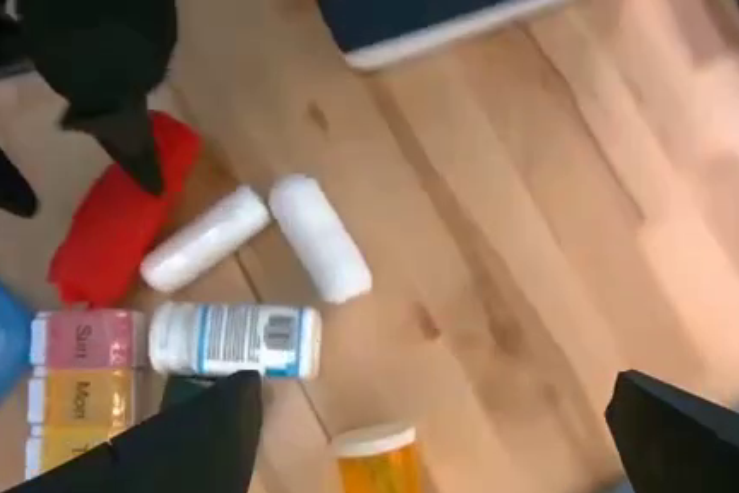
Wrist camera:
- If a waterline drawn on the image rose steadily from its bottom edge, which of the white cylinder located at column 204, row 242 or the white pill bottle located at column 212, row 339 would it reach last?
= the white cylinder
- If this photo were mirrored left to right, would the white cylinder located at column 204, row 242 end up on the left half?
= no
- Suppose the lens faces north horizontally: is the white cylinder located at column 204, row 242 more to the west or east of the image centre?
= west
